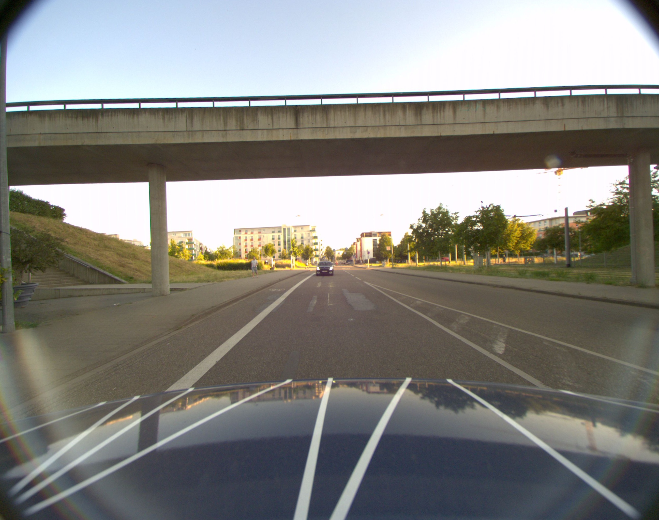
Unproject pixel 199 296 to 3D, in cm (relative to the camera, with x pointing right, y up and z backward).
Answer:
(-563, -148, -994)

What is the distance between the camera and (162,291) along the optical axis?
31.7 feet

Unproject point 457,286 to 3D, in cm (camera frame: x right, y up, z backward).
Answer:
(733, -138, -1341)

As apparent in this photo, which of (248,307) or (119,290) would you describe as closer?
(248,307)

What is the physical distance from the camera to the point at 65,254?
30.1ft

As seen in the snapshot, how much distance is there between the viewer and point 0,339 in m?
4.75

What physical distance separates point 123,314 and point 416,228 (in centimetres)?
2740

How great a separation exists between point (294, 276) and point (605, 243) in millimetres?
31702

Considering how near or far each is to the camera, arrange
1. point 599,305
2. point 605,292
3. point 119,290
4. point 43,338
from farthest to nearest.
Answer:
1. point 119,290
2. point 605,292
3. point 599,305
4. point 43,338

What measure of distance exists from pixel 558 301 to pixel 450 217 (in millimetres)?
18349

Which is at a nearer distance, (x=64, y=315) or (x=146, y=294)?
(x=64, y=315)

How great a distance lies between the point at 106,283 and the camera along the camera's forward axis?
567 inches

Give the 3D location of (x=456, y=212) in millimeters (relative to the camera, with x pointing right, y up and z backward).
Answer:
(15167, 6066, -27918)

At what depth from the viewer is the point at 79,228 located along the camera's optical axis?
67.9 ft

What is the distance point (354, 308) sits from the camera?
7718 millimetres

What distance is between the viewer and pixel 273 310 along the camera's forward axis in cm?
762

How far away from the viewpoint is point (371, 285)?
47.1 ft

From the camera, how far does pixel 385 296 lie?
9.96 m

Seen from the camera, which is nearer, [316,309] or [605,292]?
[316,309]

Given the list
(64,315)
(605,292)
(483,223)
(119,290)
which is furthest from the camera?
(483,223)

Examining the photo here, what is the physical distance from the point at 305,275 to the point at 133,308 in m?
16.6

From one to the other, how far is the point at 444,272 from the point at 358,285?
1224 cm

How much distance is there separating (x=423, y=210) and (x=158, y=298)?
27.9m
